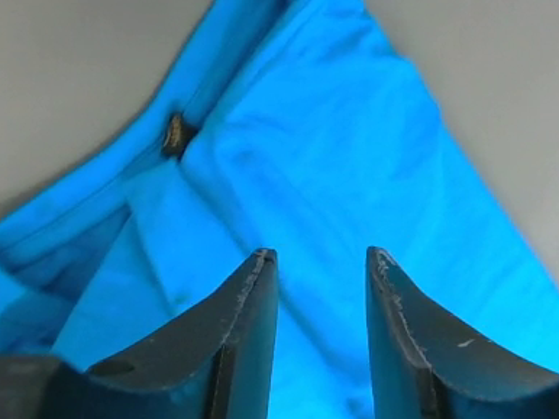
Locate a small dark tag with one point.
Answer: x=175, y=135
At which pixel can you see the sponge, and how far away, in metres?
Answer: Not visible.
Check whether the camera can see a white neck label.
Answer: Nope.
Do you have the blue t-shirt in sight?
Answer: Yep.
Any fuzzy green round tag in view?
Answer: Nope.
